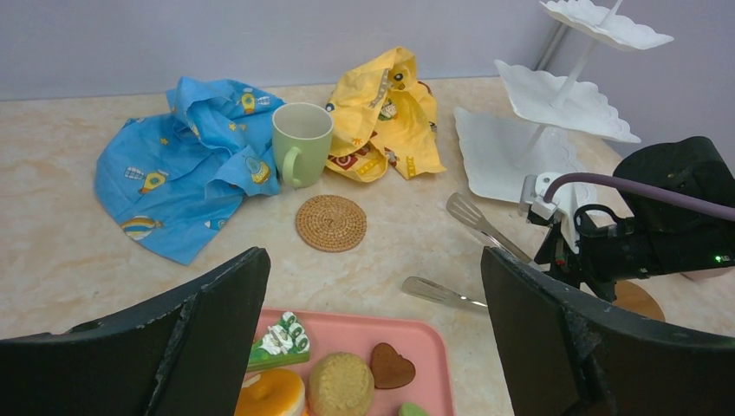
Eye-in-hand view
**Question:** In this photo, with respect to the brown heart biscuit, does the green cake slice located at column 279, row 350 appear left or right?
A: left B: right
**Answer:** A

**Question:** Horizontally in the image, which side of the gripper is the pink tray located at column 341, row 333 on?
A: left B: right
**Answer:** A

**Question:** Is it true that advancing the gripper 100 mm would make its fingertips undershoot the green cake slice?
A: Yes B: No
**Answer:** B

